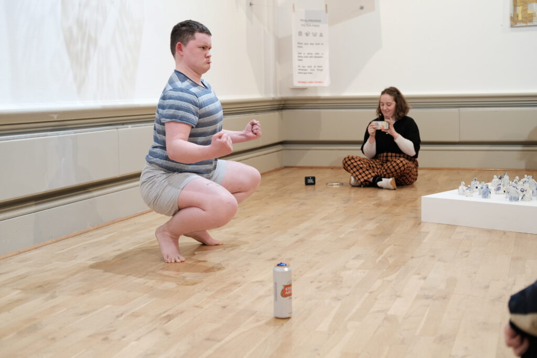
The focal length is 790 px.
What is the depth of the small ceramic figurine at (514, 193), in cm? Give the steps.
Endpoints: (513, 186), (513, 201)
True span ≈ 8.9 cm
Span in the image = 201 − 186 = 15 px
Distance from the camera = focal length × true span / span in the image = 790 × 8.9 / 15 = 468.7 cm
